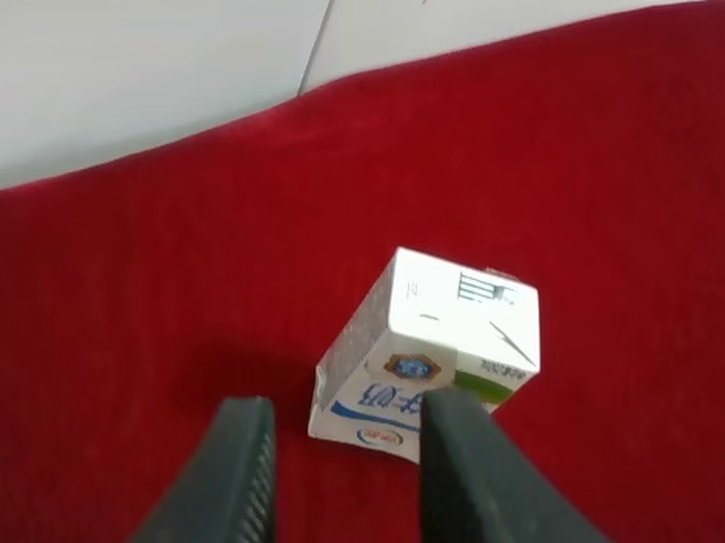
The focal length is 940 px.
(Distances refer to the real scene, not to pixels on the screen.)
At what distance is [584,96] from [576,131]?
3.9 centimetres

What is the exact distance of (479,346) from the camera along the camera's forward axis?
0.369 metres

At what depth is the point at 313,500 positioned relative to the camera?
423mm

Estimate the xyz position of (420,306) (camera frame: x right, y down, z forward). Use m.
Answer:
(0.023, 0.014, 0.370)

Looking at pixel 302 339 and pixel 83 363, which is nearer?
pixel 83 363

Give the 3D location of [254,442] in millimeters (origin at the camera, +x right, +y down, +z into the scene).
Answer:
(-12, 19, 106)

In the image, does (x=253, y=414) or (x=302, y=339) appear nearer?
(x=253, y=414)

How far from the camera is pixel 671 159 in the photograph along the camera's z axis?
0.642 meters

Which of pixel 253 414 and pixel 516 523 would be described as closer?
pixel 516 523

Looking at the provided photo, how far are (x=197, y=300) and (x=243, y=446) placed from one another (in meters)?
0.366

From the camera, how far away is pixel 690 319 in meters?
0.561

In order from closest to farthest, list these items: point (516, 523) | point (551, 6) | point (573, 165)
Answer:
point (516, 523)
point (573, 165)
point (551, 6)

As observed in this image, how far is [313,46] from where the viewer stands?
55.3 cm

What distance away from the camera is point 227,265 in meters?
0.479

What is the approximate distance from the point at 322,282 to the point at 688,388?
0.211 meters

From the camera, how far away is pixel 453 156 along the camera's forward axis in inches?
22.75

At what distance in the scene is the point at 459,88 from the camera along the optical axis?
61.7 cm

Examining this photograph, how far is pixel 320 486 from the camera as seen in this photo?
0.428 meters

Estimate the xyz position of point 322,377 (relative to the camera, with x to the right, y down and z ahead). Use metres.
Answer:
(-0.019, 0.050, 0.438)

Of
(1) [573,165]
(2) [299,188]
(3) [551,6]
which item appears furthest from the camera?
(3) [551,6]

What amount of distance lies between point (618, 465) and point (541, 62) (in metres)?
0.299

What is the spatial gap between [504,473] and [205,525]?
0.099 ft

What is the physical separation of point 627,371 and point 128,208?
28.2 centimetres
